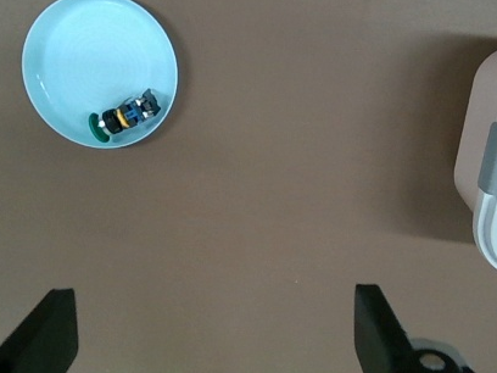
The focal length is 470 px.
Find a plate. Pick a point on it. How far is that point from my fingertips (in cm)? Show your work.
Where the fingertips would meet: at (218, 295), depth ≈ 16.4 cm
Plate: at (96, 50), depth ≈ 55.9 cm
Ahead = object depth - fingertip depth = 55.9 - 16.4 = 39.5 cm
Right of the fingertips ≈ -16.9 cm
Down from the fingertips ≈ -14.1 cm
Distance = sqrt(ahead^2 + right^2 + down^2) = sqrt(39.5^2 + (-16.9)^2 + (-14.1)^2) = 45.2 cm
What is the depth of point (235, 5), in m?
0.540
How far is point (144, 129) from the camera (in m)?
0.563
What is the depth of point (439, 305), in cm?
61.9
